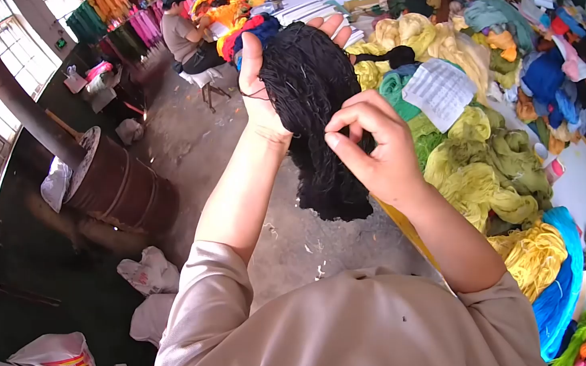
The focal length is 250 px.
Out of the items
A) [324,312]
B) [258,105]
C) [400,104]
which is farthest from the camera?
[400,104]

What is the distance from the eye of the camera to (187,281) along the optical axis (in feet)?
0.898

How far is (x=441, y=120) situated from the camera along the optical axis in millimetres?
657

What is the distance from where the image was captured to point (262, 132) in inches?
11.65

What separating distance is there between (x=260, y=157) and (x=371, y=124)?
0.465 feet

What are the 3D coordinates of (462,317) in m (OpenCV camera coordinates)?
(0.181, 0.145, 0.190)

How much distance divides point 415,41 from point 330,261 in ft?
4.137

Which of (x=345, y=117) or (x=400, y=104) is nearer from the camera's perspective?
(x=345, y=117)

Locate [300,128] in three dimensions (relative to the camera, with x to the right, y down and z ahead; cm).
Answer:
(0.8, -6.3, 28.4)

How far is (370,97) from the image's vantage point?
0.769ft

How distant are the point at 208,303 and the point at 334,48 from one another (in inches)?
12.73

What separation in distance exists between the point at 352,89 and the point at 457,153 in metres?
0.552

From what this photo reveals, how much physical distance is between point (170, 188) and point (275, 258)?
44.15 inches

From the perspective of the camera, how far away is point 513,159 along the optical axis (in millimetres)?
580

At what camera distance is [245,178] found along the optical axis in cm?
30.7

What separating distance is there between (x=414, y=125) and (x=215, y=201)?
65.2cm

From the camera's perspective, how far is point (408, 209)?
0.798 ft

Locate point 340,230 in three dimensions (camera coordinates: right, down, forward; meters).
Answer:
(0.292, 0.291, 1.481)

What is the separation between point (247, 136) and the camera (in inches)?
11.99

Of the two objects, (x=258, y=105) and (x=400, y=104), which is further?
(x=400, y=104)

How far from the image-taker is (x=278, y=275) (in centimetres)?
140.0

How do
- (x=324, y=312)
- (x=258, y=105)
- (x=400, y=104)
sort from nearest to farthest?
(x=324, y=312)
(x=258, y=105)
(x=400, y=104)
